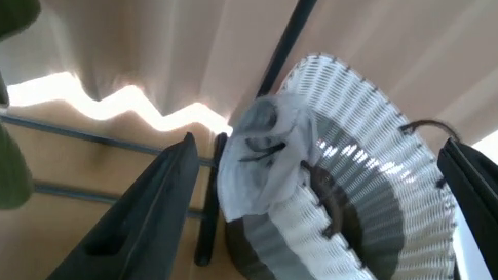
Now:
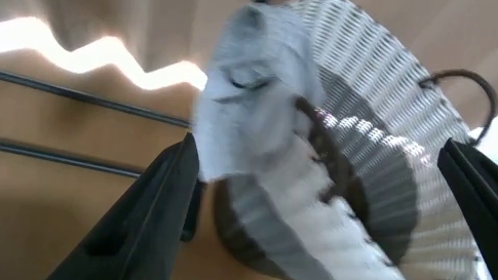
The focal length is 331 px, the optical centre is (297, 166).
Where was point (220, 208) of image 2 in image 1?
[234, 239]
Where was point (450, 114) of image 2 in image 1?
[424, 156]
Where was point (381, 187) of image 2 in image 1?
[372, 213]
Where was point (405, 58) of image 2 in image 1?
[386, 109]
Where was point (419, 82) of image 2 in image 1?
[399, 128]
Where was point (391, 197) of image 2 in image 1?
[381, 222]
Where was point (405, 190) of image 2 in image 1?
[393, 216]
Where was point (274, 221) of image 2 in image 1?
[282, 249]
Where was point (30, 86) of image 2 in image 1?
[64, 134]
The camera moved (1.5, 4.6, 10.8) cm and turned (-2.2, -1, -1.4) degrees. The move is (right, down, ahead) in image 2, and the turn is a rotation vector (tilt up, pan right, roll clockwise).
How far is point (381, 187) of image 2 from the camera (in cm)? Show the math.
In image 1: (372, 213)
Lens distortion: small
With the camera's turn undone = (372, 213) rotated by (2.2, 1, 1.4) degrees = (377, 202)
Shift in y = 202 - 187 = 15 px
Pixels from centre = 202 - 166 = 36 px
Depth = (focal length · move down - pixels from centre · move ahead) / shift = (331 · 4.6 - 36 · 10.8) / 15 = (1522.6 - 388.8) / 15 = 1133.8 / 15 = 75.6 cm
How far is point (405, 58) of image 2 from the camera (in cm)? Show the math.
In image 1: (386, 109)
Lens distortion: small
With the camera's turn undone = (386, 109) rotated by (2.2, 1, 1.4) degrees = (394, 98)
Shift in y = 98 - 58 = 40 px
Pixels from centre = 98 - 166 = -68 px
Depth = (focal length · move down - pixels from centre · move ahead) / shift = (331 · 4.6 - (-68) · 10.8) / 40 = (1522.6 - (-734.4)) / 40 = 2257 / 40 = 56.4 cm
